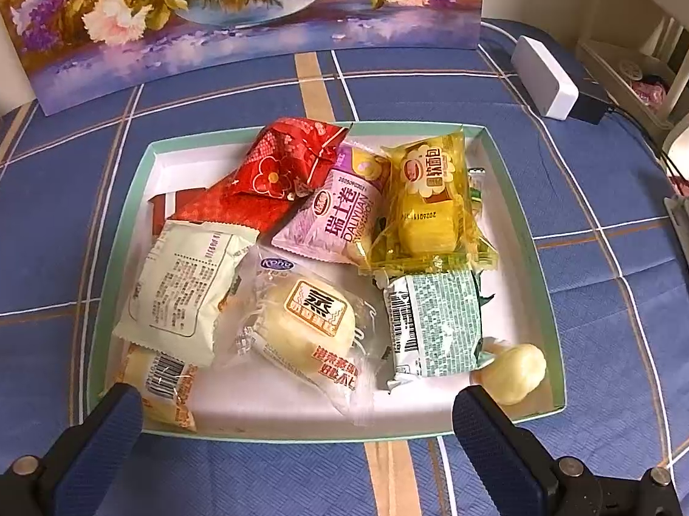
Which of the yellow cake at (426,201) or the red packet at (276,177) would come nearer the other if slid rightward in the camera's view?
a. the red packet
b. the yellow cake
a
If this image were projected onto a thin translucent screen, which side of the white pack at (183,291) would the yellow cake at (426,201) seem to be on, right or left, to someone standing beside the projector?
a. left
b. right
b
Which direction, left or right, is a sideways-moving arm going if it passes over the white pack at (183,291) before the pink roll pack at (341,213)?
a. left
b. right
b
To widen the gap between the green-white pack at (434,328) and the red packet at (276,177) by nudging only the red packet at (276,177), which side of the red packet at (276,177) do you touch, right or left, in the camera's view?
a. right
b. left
a
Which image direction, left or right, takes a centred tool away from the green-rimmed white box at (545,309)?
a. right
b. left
b
